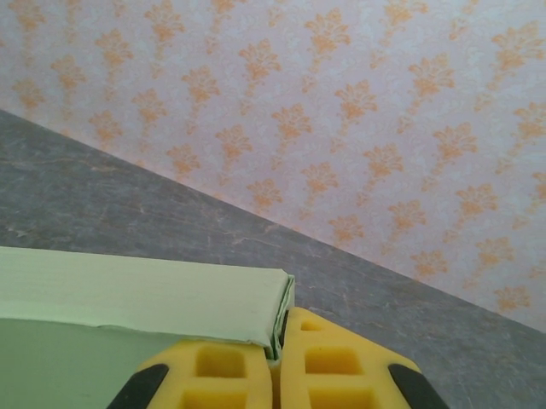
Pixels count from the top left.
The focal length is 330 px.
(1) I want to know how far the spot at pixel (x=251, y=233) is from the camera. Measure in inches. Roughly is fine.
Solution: 20 in
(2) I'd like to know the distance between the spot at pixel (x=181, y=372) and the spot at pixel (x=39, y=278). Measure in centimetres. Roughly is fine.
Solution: 6 cm
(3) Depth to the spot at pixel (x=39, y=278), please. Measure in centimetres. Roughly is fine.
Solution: 9 cm
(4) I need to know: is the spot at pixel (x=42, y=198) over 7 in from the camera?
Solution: yes
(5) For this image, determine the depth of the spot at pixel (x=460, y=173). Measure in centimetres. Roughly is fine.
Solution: 46 cm
